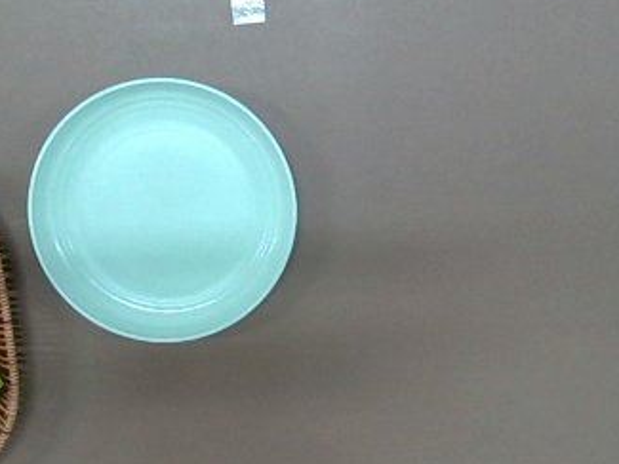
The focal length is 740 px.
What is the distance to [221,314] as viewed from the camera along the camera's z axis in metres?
0.563

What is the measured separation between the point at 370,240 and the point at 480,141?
112mm

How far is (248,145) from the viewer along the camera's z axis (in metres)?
0.550

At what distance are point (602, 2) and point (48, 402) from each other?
20.77 inches

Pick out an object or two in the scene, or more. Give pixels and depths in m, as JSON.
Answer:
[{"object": "mint-green plate", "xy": [164, 210], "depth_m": 0.559}]

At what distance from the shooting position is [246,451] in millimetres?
604

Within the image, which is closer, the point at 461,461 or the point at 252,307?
the point at 252,307

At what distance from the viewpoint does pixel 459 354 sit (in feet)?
1.987

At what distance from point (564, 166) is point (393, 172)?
0.133m

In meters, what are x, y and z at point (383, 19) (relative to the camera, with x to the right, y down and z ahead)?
(0.054, -0.156, 0.555)

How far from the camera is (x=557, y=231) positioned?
1.954 ft

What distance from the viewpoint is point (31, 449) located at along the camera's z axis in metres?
0.586

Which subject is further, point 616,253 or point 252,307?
point 616,253

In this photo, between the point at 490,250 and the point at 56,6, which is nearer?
the point at 56,6

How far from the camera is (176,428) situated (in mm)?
595

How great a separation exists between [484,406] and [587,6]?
0.320 meters

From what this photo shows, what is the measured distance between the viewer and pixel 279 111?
1.834 feet

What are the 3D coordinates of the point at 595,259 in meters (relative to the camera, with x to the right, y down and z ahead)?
(0.225, 0.022, 0.603)
